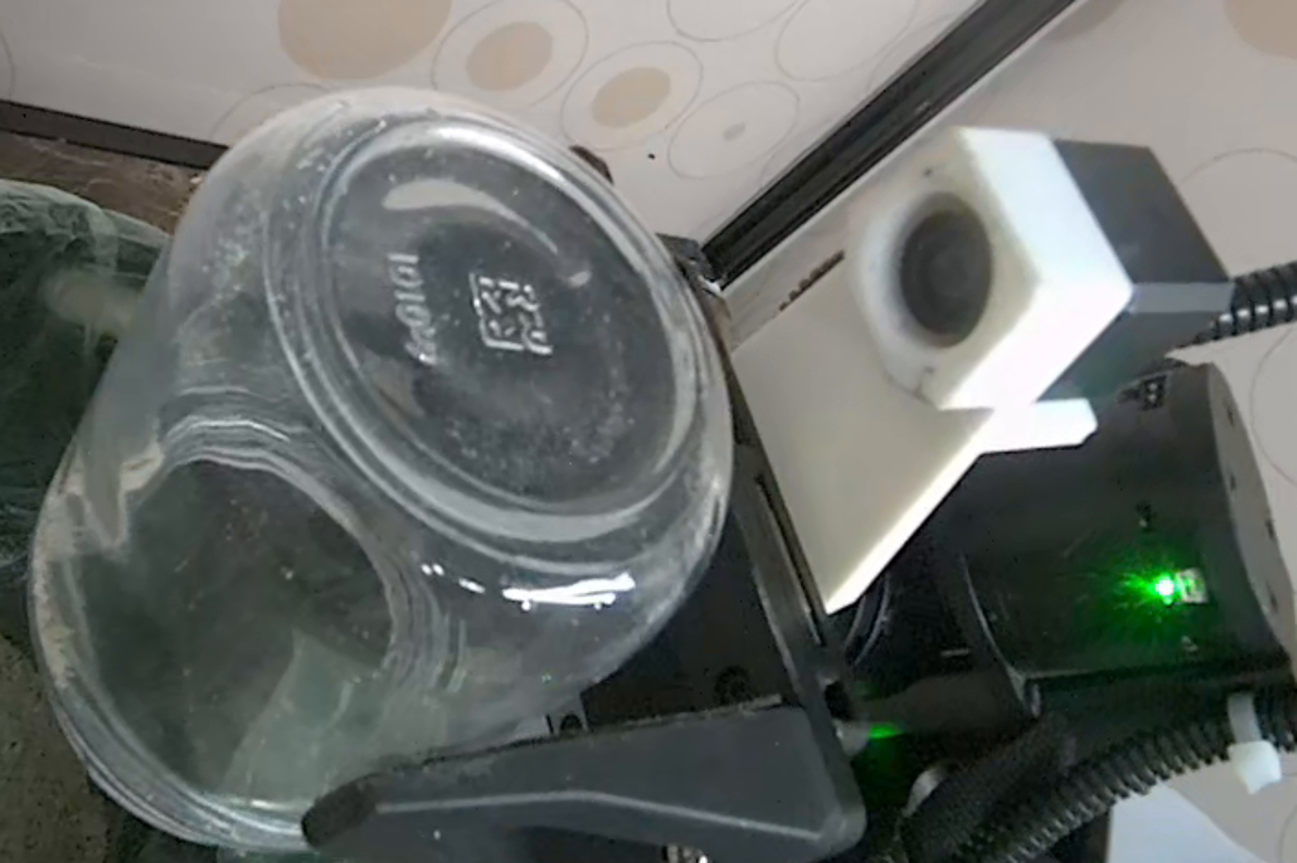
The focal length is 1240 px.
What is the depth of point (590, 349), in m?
0.166
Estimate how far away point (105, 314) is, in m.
0.338
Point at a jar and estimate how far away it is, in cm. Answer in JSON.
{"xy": [392, 423], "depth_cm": 14.4}
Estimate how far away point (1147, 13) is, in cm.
83.2
